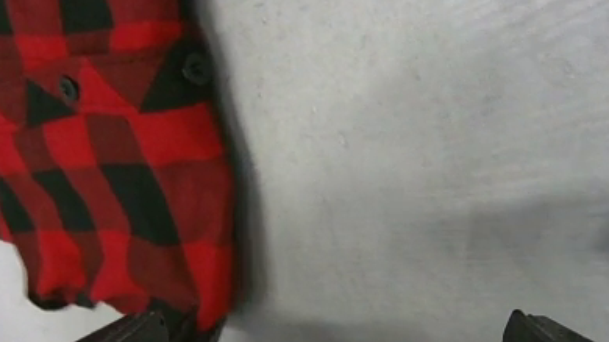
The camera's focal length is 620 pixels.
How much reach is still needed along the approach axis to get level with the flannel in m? 0.170 meters
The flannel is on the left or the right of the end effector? Left
